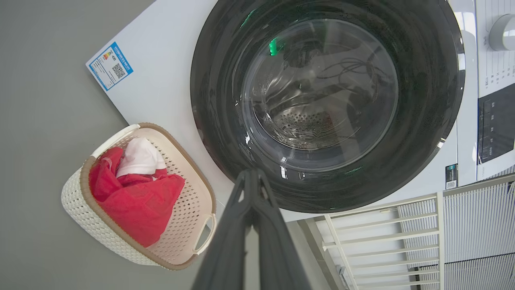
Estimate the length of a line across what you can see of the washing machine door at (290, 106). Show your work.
Physical size ≈ 45.0 cm
Edge pixels: (192, 106), (458, 106)
Apparent size = 458 − 192 = 266 px
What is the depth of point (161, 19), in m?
0.352
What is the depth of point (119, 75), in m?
0.422
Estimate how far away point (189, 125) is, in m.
0.448
